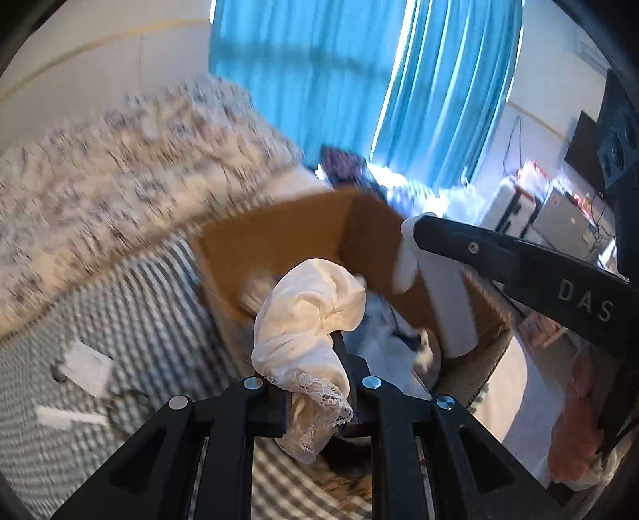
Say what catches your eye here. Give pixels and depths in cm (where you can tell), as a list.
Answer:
- green-and-white checked cloth (132, 304): 31.7 cm
- white strip (451, 304)
- bunched white lace-trimmed cloth (310, 320)
- white comb (68, 418)
- small white flat packet (86, 368)
- open cardboard box (280, 232): 30.4 cm

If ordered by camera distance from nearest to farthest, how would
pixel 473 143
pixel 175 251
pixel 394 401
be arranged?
pixel 394 401 → pixel 175 251 → pixel 473 143

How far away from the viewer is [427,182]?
5.927 feet

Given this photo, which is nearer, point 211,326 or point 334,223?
point 211,326

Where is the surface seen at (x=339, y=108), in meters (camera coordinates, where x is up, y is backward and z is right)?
(1.228, -1.521, 0.217)

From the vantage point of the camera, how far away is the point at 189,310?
0.33m

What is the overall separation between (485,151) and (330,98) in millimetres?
1159

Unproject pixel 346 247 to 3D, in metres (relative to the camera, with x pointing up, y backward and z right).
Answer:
(0.043, -0.390, 0.057)

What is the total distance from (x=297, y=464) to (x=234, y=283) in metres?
0.24

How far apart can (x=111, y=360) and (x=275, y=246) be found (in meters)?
0.29

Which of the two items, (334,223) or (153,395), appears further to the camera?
(334,223)

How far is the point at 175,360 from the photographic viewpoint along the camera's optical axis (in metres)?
0.28

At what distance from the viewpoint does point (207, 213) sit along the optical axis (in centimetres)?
44.8

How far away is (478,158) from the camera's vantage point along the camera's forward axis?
4.395ft

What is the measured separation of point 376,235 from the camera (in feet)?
1.07

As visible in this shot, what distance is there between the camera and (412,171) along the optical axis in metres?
1.89

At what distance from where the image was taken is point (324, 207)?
31.4cm

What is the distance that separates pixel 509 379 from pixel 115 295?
2.303ft
